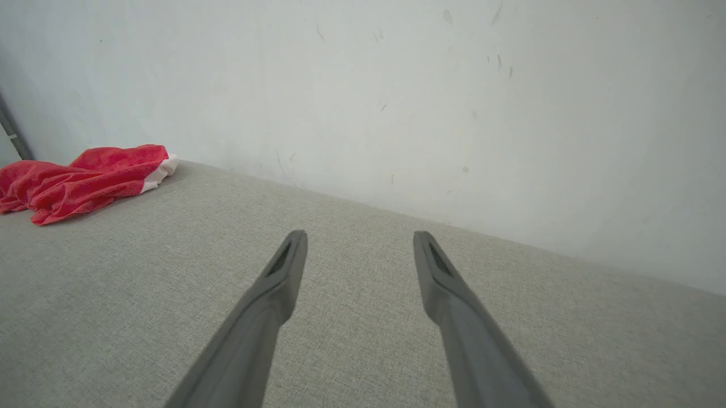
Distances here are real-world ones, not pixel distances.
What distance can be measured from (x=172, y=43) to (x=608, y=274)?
0.85 m

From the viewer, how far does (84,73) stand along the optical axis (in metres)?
0.75

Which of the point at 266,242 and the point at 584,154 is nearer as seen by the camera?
the point at 266,242

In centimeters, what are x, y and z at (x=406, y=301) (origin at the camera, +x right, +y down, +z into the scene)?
(4.4, 9.2, 25.9)

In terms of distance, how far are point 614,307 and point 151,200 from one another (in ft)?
1.91

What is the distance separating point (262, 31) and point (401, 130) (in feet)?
0.98

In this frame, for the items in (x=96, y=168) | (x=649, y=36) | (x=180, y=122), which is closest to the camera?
(x=649, y=36)

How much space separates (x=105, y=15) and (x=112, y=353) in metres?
0.79

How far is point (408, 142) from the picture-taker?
0.48 meters

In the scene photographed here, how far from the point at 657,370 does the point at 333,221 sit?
0.34 metres

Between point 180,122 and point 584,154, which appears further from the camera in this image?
point 180,122

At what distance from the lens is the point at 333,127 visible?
0.52 m

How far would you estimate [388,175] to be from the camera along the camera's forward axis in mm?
527

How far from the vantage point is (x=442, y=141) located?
0.46 metres

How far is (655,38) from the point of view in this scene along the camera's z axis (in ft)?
0.97

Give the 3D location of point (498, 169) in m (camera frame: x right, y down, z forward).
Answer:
(0.220, -0.051, 0.440)

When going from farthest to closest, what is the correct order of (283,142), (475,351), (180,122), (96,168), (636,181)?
(180,122)
(283,142)
(96,168)
(636,181)
(475,351)

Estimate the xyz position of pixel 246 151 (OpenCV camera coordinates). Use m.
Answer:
(-0.261, -0.118, 0.647)

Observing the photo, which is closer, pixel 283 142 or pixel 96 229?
pixel 96 229

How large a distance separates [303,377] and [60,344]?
0.20 m

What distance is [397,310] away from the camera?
25.0cm

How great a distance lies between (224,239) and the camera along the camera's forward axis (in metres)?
0.32

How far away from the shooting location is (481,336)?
0.207ft
